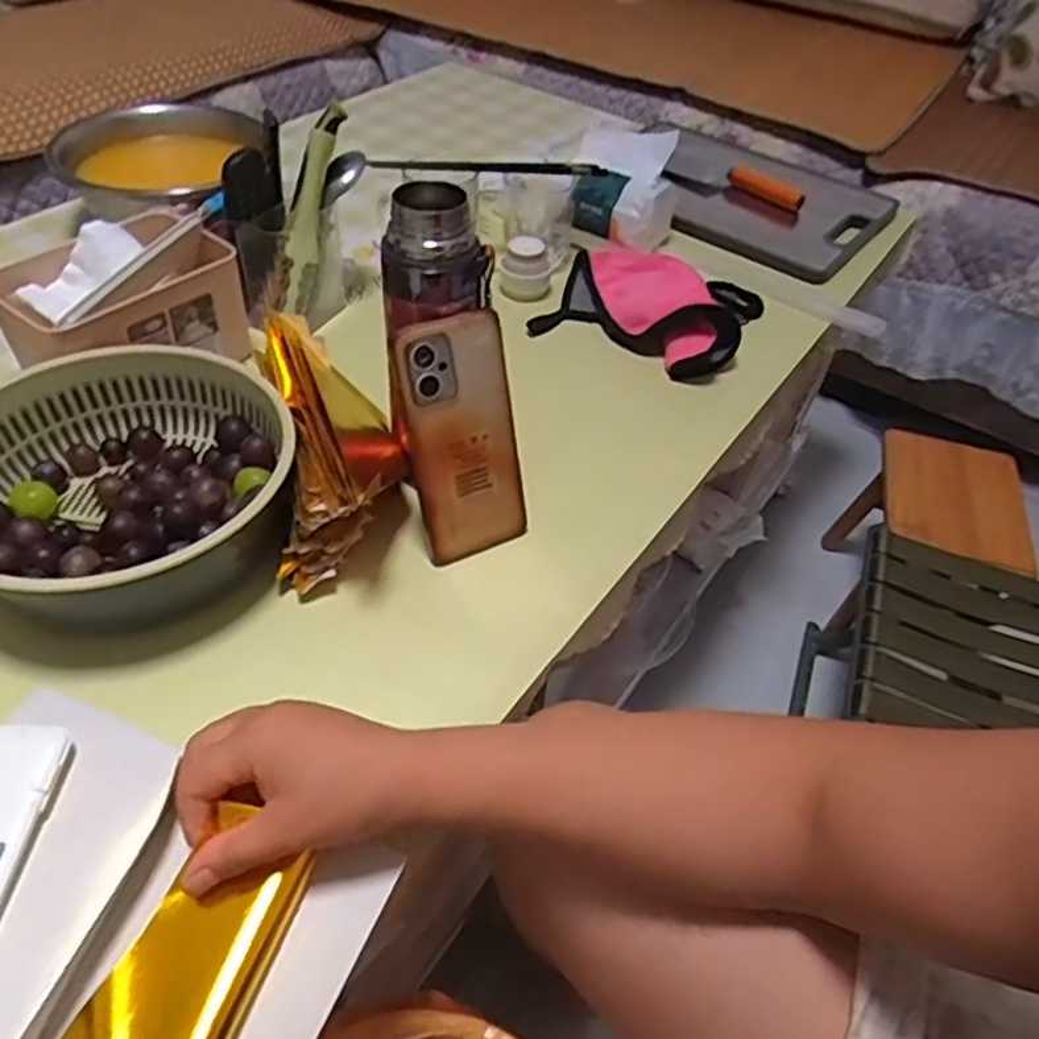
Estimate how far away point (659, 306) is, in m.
0.743
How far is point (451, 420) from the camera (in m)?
0.516
